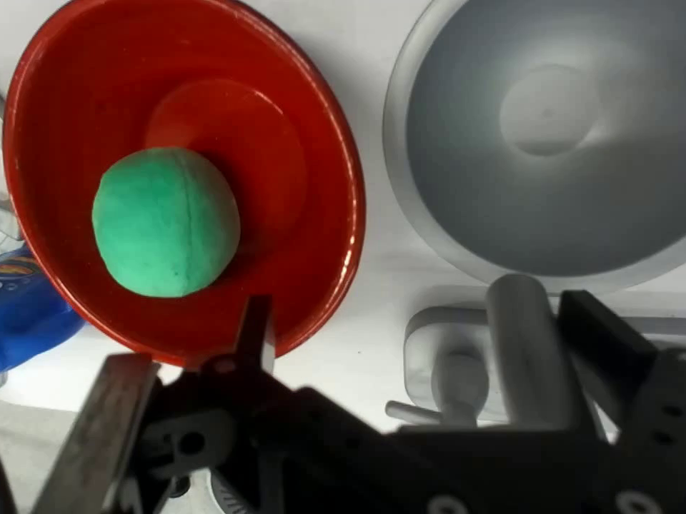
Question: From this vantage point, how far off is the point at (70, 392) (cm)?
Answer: It's about 36.7 cm away.

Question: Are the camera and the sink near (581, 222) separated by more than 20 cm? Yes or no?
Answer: yes

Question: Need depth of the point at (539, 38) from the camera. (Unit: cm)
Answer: Approximately 26.5 cm.

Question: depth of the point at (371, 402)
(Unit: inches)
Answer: I'd estimate 12.2 in.

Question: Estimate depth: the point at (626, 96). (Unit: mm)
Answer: About 258 mm.

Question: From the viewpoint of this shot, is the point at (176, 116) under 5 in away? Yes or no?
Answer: no

